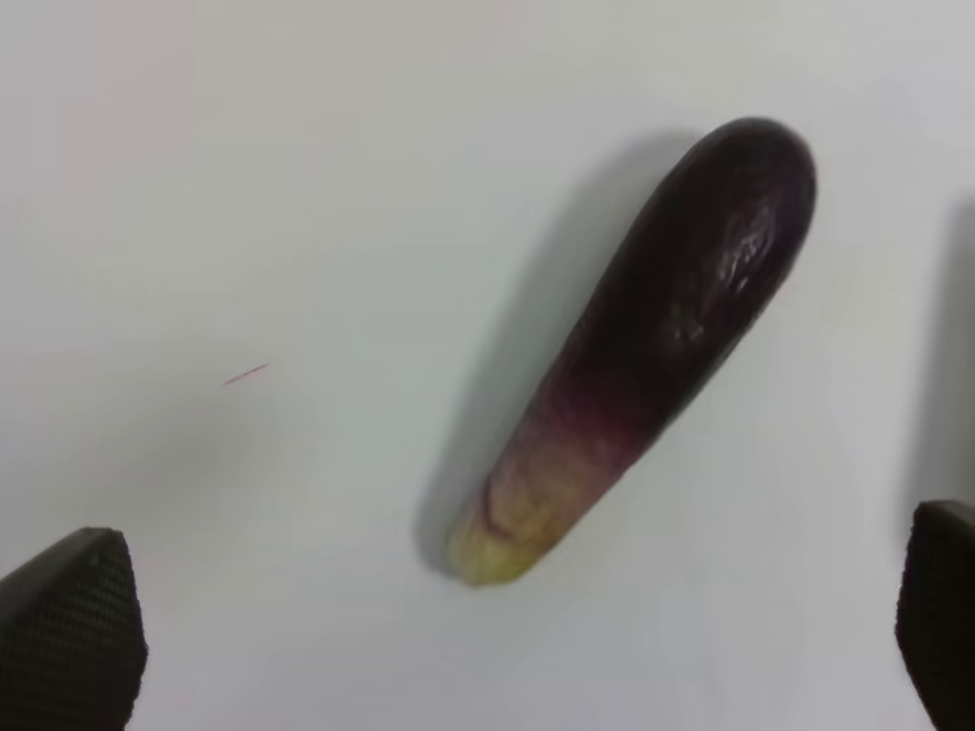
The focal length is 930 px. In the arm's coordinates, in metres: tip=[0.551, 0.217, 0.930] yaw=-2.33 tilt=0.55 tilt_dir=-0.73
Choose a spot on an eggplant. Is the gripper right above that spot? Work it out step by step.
Eggplant: pixel (648, 343)
Going straight down, the gripper lands at: (515, 537)
Error right in the picture ≈ 0.037 m
Error up in the picture ≈ 0.051 m
Picture right, in the arm's axes = (cos(yaw), sin(yaw)) = (cos(-2.33), sin(-2.33)) = (-0.688, -0.725)
Picture up, in the arm's axes = (-sin(yaw), cos(yaw)) = (0.725, -0.688)
Move = error right × picture right + error up × picture up = 0.037 × (-0.688, -0.725) + 0.051 × (0.725, -0.688) = (0.012, -0.062) m
Goal = tip + move = (0.551, 0.217) + (0.012, -0.062) = (0.563, 0.155) m
Distance to move = √(0.012² + (-0.062)²) = 0.063 m
Lined up (within 0.02 m)? 0.063 ≥ 0.02, so no
